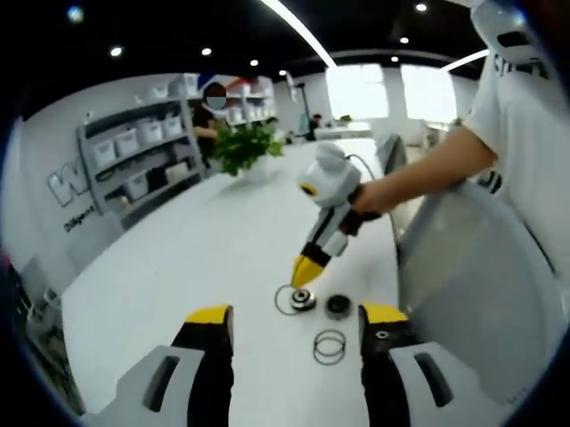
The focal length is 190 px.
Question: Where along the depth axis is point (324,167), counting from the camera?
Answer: 23.5 cm

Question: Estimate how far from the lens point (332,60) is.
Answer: 341.1 cm

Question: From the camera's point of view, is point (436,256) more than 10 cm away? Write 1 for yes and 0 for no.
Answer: 1

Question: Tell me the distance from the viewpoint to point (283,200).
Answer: 67.4 cm

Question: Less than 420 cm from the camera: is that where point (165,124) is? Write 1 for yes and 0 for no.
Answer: 1

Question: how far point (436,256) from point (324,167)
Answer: 23.9 cm

